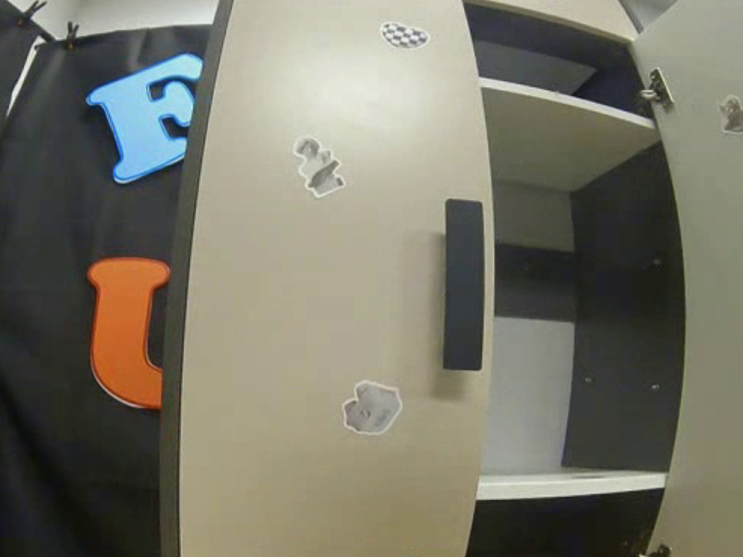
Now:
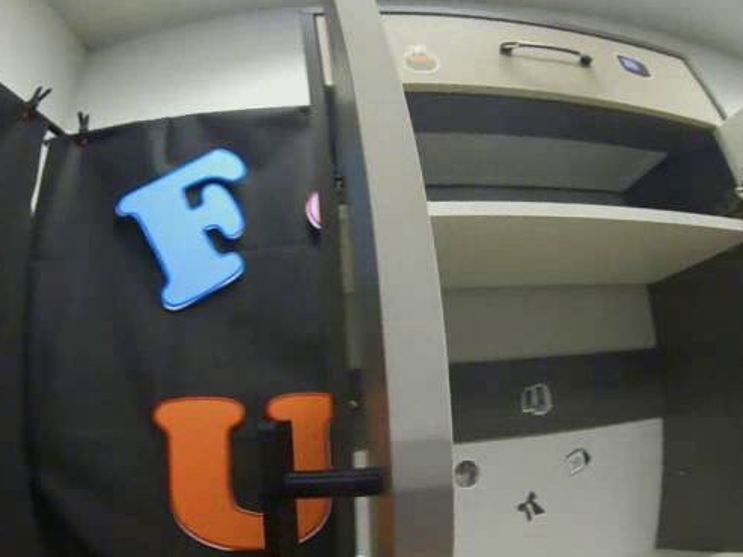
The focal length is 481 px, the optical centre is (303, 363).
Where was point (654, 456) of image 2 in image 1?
[565, 362]
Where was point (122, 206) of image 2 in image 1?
[92, 97]
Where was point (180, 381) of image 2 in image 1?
[117, 244]
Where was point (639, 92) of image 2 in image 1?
[547, 4]
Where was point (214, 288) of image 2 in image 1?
[160, 166]
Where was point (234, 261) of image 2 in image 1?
[181, 144]
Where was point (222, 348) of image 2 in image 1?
[159, 218]
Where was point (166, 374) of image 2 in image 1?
[105, 237]
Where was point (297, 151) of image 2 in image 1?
hidden
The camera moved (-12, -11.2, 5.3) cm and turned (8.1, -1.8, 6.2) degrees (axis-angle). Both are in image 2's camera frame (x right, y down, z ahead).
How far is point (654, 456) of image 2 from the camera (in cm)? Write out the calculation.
Match in image 1: (565, 362)
Lens distortion: too large to triangulate
Depth ≈ 55.6 cm
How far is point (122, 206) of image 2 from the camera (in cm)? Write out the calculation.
Match in image 1: (92, 97)
Lens distortion: too large to triangulate
Depth ≈ 77.9 cm
